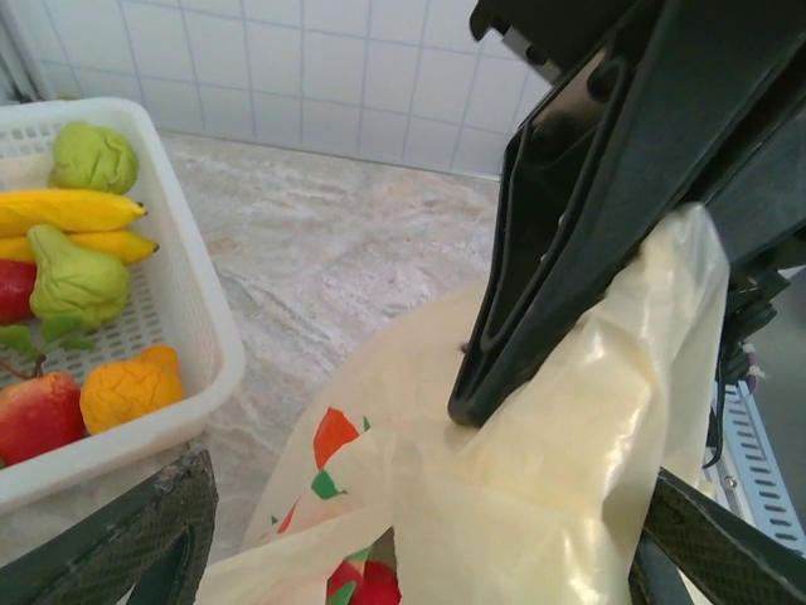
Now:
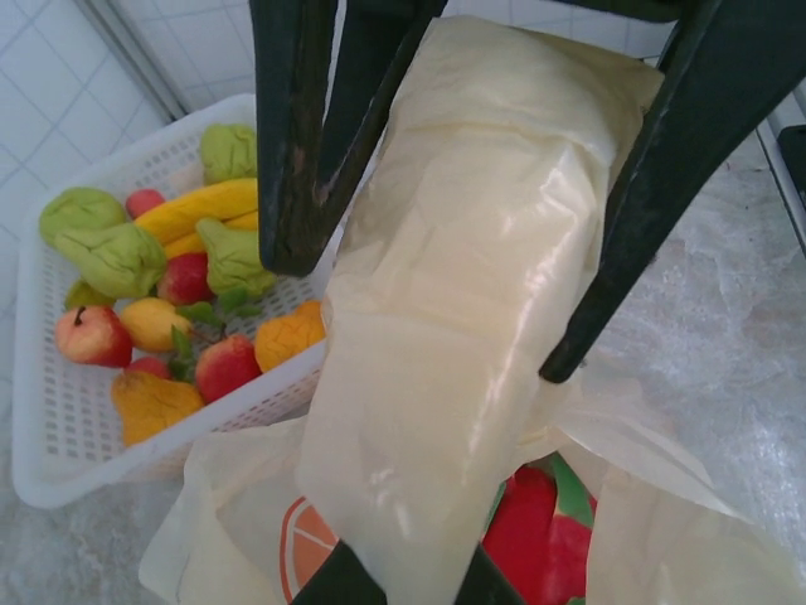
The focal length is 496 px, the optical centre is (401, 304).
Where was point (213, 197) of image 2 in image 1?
[60, 203]
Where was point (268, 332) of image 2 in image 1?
[105, 377]
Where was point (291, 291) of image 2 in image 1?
[136, 328]
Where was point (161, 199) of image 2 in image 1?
out of view
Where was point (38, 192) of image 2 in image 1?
out of view
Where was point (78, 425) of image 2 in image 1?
out of view
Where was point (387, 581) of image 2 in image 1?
moved
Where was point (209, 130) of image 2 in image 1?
[72, 127]
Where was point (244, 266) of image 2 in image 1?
[87, 293]
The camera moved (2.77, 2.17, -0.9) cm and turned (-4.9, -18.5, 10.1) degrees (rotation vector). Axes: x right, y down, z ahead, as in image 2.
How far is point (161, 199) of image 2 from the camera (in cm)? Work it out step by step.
Match in image 1: out of view, so can't triangulate
Depth by eye ≈ 51.3 cm
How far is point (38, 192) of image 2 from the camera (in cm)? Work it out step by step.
Match in image 1: out of view, so can't triangulate
Depth by eye ≈ 56.0 cm
